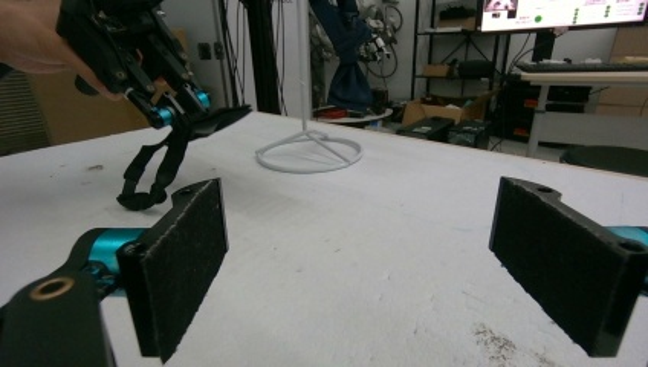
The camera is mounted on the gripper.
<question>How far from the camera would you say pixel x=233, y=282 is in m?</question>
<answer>0.21</answer>
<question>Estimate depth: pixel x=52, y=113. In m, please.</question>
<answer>1.65</answer>
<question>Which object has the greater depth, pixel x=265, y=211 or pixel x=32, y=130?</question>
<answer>pixel x=32, y=130</answer>
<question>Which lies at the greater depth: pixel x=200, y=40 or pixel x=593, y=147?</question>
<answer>pixel x=200, y=40</answer>
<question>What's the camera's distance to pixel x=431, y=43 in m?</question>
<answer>3.14</answer>
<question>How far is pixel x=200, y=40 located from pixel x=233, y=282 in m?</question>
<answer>2.38</answer>
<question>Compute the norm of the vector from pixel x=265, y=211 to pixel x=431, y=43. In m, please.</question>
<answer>3.33</answer>
